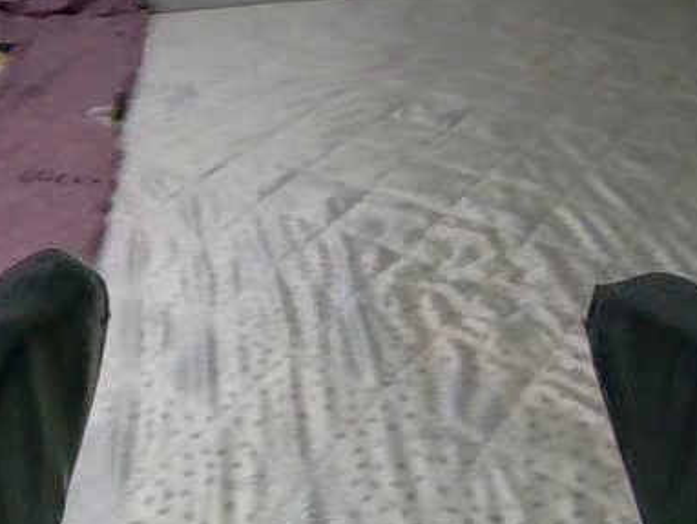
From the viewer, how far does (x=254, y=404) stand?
0.616m

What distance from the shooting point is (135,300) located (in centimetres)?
72.0

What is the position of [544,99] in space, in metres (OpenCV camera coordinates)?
(0.278, -0.232, 1.086)

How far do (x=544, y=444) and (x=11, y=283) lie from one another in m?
0.557

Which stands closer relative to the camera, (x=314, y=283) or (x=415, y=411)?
(x=415, y=411)

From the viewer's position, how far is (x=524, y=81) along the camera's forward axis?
3.741 ft

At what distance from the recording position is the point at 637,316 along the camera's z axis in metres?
0.095

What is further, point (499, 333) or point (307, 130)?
point (307, 130)

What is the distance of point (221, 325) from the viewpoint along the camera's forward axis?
692 mm

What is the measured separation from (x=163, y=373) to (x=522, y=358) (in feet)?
1.034

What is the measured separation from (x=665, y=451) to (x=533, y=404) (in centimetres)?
55.3

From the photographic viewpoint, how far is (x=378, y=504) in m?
0.541

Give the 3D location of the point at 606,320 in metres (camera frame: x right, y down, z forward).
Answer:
(0.035, 0.008, 0.105)

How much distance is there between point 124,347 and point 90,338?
603mm

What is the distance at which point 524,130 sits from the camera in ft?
3.300

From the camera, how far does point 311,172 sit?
916 millimetres

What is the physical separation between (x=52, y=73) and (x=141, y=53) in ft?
0.583

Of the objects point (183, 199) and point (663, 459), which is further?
point (183, 199)

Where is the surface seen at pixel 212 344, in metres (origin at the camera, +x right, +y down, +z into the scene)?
(-0.125, 0.075, 0.674)

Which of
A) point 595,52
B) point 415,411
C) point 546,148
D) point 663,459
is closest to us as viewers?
point 663,459

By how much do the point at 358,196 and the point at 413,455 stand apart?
37.4 cm

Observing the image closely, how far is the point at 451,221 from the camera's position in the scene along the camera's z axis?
2.732ft

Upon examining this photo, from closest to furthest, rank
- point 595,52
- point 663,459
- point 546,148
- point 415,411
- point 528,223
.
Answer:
point 663,459 < point 415,411 < point 528,223 < point 546,148 < point 595,52
